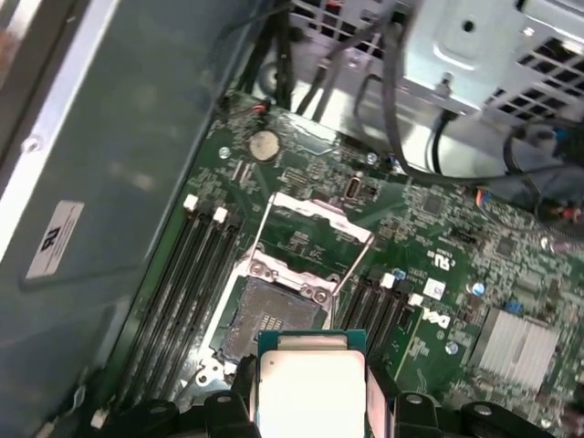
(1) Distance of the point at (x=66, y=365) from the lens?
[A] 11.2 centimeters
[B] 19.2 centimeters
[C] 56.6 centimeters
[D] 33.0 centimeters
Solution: B
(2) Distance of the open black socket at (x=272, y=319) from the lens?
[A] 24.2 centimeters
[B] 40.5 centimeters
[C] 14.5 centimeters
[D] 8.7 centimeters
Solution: A
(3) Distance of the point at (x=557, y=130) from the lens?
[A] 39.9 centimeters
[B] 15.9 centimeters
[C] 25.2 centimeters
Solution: C
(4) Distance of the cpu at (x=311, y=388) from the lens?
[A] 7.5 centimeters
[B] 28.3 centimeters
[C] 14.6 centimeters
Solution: C
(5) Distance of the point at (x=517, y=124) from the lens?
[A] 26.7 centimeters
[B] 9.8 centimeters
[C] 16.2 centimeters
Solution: A
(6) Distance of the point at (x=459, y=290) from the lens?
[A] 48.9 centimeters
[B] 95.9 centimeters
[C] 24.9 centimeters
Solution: C
